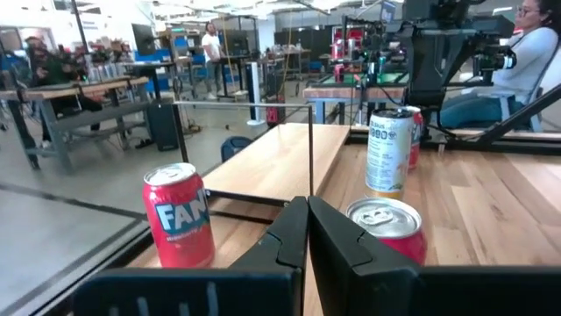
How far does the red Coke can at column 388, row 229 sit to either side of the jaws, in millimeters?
Around 64 millimeters to the right.

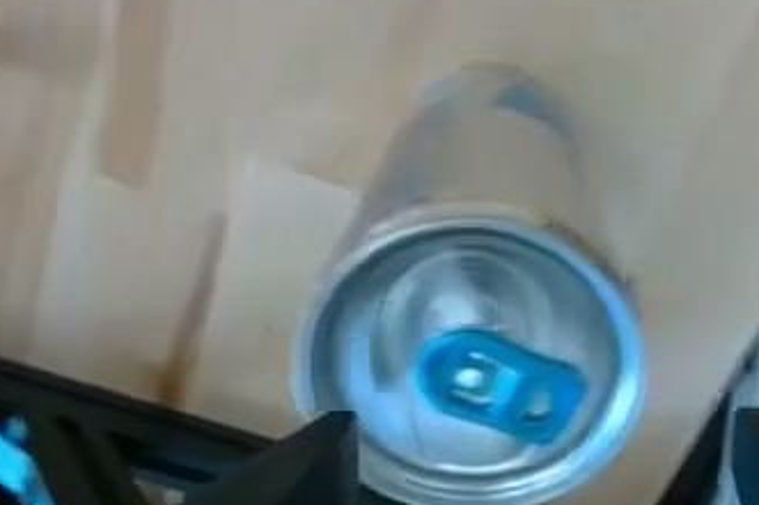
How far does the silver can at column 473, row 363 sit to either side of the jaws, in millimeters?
Around 12 millimeters to the left.

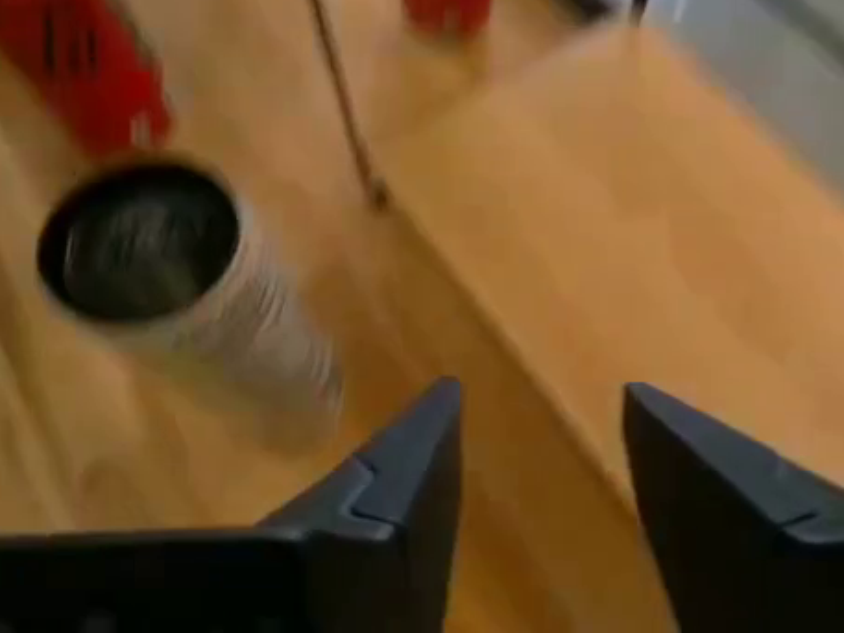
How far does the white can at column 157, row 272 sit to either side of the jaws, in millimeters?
Around 105 millimeters to the left.

